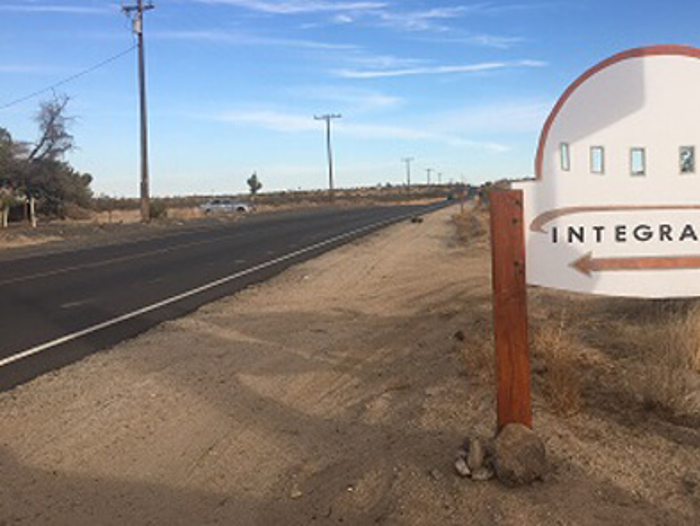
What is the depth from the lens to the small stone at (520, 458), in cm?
403.5
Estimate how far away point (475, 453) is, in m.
4.20
